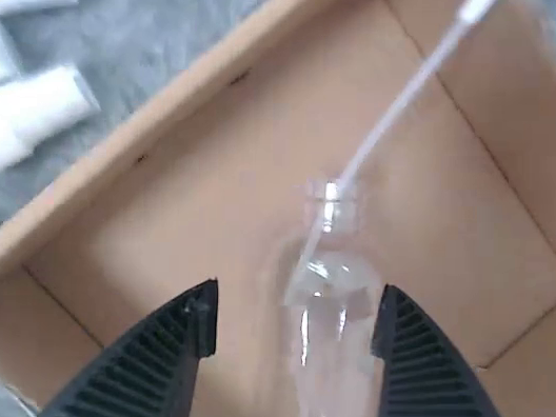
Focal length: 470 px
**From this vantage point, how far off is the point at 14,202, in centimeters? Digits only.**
16.1

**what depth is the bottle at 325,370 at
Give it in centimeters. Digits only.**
18.5

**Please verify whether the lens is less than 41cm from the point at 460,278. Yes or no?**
Yes.

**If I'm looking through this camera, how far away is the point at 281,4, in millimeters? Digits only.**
117

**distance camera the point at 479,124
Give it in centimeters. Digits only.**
17.6

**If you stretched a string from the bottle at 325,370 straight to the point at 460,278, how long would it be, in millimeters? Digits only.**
64

